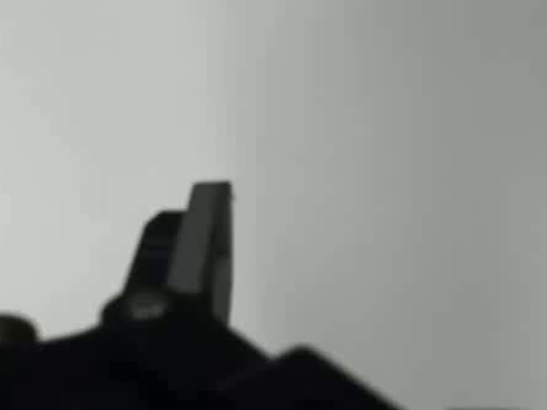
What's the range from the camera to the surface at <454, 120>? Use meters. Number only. 0.329
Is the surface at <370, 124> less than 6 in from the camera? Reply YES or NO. NO.
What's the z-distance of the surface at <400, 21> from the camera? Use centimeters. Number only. 32.4
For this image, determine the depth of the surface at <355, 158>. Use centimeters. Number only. 33.2
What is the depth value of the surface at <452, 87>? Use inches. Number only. 12.9
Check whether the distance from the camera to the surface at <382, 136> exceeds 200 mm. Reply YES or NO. YES.
